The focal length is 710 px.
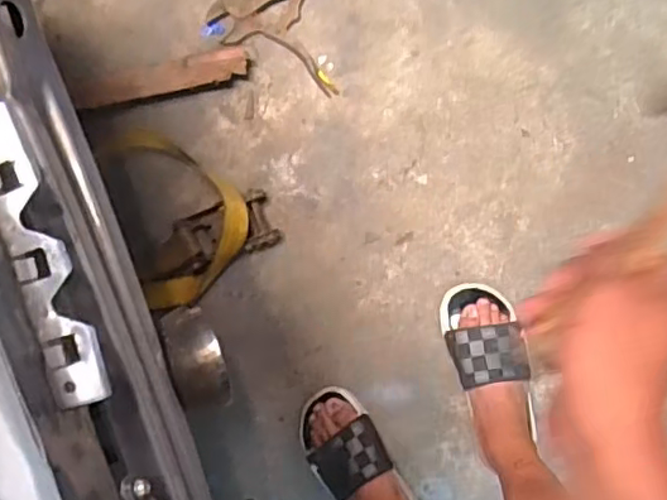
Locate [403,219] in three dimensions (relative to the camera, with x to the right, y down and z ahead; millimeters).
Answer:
(105, -46, 1058)

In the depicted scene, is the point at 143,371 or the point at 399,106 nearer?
the point at 143,371

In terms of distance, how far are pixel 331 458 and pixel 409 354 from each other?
0.192 metres

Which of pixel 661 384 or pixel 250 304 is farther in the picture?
pixel 250 304

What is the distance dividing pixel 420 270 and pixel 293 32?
0.401 m

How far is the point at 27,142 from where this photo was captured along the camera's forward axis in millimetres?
556

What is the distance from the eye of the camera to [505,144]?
1036 mm

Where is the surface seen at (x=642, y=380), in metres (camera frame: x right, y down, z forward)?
(0.154, 0.065, 0.346)

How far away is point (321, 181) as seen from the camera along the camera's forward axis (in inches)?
41.81

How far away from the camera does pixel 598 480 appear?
0.333 meters

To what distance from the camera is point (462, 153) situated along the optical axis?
1043 mm

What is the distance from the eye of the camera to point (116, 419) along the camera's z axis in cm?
55.8

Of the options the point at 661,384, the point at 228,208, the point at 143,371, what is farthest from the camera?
the point at 228,208

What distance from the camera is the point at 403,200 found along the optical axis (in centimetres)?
105.5

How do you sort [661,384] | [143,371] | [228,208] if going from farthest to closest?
[228,208] → [143,371] → [661,384]

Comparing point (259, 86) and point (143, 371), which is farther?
point (259, 86)

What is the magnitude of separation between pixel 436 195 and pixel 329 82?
9.08 inches

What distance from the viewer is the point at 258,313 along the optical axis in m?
1.071

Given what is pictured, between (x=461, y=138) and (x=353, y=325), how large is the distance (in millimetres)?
323

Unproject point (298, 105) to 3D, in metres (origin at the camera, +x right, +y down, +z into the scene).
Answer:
(-0.051, -0.215, 1.061)

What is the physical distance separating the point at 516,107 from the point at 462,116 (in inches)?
3.09

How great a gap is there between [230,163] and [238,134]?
0.045 metres

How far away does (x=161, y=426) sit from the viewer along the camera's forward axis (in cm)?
58.1
